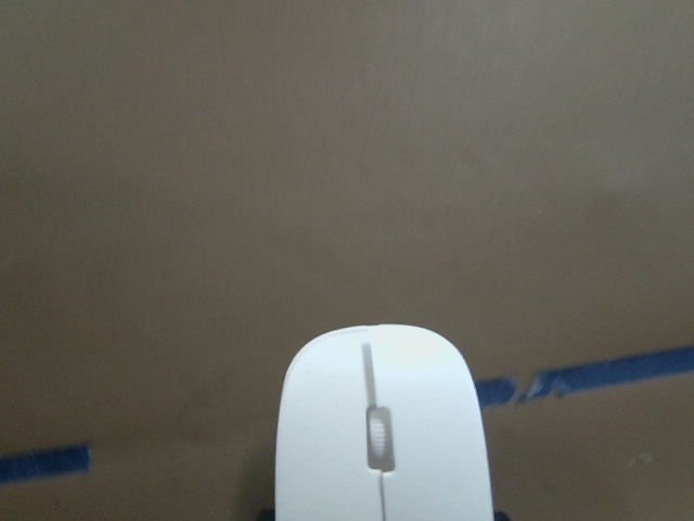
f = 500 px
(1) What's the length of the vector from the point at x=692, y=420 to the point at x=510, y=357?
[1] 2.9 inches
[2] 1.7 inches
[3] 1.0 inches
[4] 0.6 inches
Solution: 1
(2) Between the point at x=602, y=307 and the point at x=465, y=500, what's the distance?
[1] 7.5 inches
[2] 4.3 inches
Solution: 2
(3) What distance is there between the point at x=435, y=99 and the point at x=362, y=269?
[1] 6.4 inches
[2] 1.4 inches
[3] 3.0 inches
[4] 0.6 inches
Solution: 3
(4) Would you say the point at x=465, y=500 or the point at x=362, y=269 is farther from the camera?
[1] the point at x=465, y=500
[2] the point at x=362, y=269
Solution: 2
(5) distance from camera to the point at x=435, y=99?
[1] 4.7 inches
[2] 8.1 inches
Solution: 2
